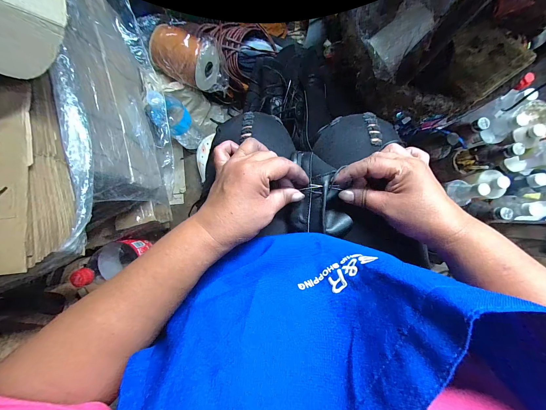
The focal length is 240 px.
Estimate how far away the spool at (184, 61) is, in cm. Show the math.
Edges: (149, 42), (220, 74)
True size ≈ 19.6 cm
Size in the image = √((220 - 149)² + (74 - 42)²) = 78 px
Depth = focal length × true size / size in the image = 240 × 19.6 / 78 = 60.3 cm
